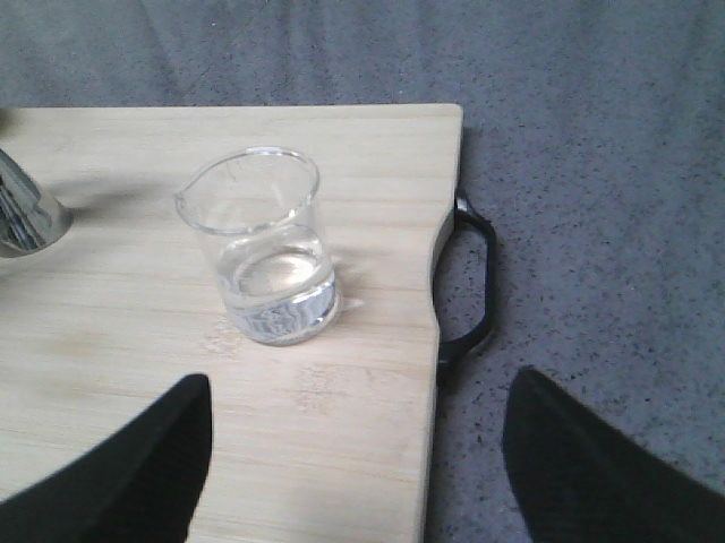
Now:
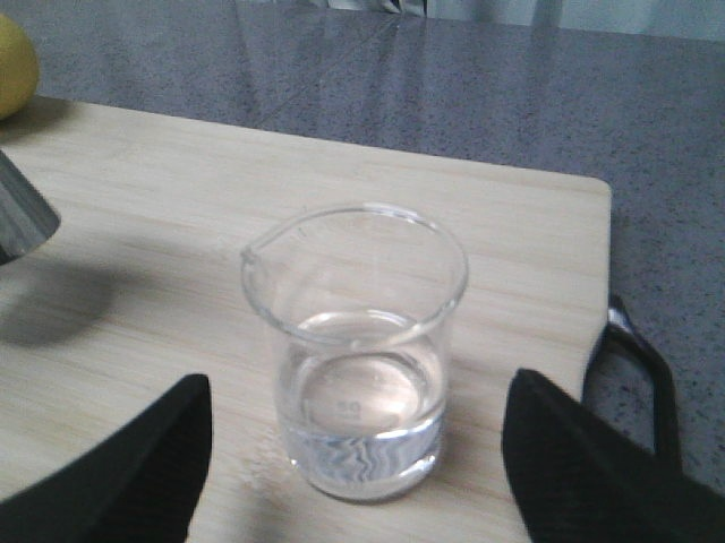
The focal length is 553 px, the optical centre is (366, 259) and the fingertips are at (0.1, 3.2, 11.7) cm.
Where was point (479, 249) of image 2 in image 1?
[362, 173]
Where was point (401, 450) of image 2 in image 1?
[308, 306]
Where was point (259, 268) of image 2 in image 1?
[189, 202]
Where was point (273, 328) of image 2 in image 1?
[206, 234]
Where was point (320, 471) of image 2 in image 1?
[258, 330]
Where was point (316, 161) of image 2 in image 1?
[230, 125]
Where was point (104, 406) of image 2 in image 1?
[104, 326]
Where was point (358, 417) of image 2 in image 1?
[277, 288]
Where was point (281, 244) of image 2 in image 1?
[200, 186]
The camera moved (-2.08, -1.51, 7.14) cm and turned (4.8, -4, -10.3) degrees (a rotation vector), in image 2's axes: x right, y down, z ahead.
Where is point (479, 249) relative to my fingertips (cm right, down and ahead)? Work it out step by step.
Match in image 1: (362, 173)
Lens distortion: small
With the camera's turn undone = (362, 173) rotated by (-4.8, 4, 10.3) degrees = (412, 224)
Parallax in x = 412 - 479 = -67 px
Pixels from centre = 412 - 366 = 46 px
Depth = (focal length * move right - pixels from centre * move ahead) / parallax = (553 * (-2.08) - 46 * 7.14) / (-67) = (-1150.24 - 328.44) / (-67) = -1478.68 / (-67) = 22.1 cm
Right of the camera = (x - centre x) * depth / focal length = (479 - 366) * 22.1 / 553 = 4.5 cm
Down from the camera = (y - centre y) * depth / focal length = (249 - 259) * 22.1 / 553 = -0.4 cm
Offset = (right, down, depth) - fingertips = (4.5, -0.4, 22.1) - (0.1, 3.2, 11.7) = (4.4, -3.6, 10.4) cm
Would the fingertips close on that exact spot? no
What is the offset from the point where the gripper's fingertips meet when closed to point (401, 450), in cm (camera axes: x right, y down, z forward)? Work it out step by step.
Match in image 1: (308, 306)
Lens distortion: small
With the camera's turn undone = (308, 306) rotated by (-4.8, 4, 10.3) degrees = (335, 345)
Parallax in y = 345 - 450 = -105 px
Pixels from centre = 345 - 259 = 86 px
Depth = (focal length * move down - pixels from centre * move ahead) / parallax = (553 * (-1.51) - 86 * 7.14) / (-105) = (-835.03 - 614.04) / (-105) = -1449.07 / (-105) = 13.8 cm
Right of the camera = (x - centre x) * depth / focal length = (401 - 366) * 13.8 / 553 = 0.9 cm
Down from the camera = (y - centre y) * depth / focal length = (450 - 259) * 13.8 / 553 = 4.8 cm
Offset = (right, down, depth) - fingertips = (0.9, 4.8, 13.8) - (0.1, 3.2, 11.7) = (0.8, 1.6, 2.1) cm
Would the fingertips close on that exact spot? no
